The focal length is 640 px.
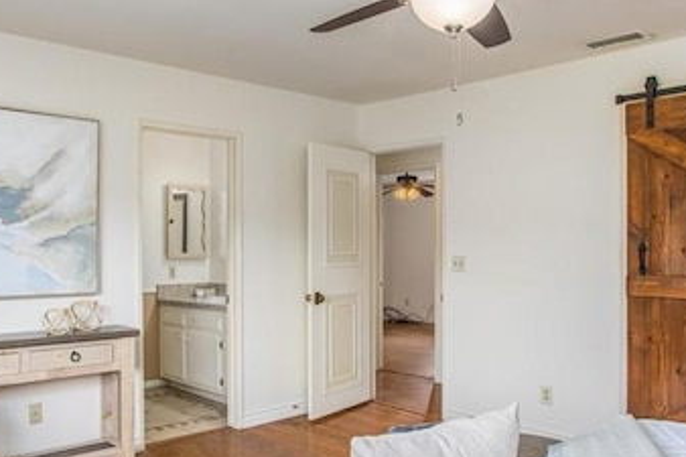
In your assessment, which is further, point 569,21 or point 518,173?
point 518,173

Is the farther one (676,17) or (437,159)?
(437,159)

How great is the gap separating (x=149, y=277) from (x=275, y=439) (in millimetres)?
2202

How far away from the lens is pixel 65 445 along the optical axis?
3.61 metres

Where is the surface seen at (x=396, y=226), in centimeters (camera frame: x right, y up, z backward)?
(87, 1, -1059)

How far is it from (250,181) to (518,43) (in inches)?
77.9

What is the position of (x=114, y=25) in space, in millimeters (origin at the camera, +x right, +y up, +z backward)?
(-1171, 1030, -3312)

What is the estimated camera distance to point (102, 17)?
10.5ft

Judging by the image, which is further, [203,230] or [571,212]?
[203,230]

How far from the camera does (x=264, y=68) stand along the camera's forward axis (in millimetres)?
4129

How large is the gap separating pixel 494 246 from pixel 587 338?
866mm

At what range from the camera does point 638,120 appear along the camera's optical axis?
3.68 meters

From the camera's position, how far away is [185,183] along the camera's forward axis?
231 inches

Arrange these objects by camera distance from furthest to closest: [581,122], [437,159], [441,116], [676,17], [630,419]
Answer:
[437,159], [441,116], [581,122], [676,17], [630,419]

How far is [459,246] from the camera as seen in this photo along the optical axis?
4.60 metres

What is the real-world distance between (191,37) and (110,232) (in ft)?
4.07

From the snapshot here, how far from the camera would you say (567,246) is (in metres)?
4.03

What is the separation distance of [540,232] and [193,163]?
128 inches

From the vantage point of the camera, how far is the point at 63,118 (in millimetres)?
3633

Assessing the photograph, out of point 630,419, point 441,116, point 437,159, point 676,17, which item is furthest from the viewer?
point 437,159

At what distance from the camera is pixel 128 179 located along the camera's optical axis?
390cm

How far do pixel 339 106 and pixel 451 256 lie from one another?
152 centimetres

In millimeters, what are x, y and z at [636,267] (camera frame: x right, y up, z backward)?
(1649, -225, -3645)
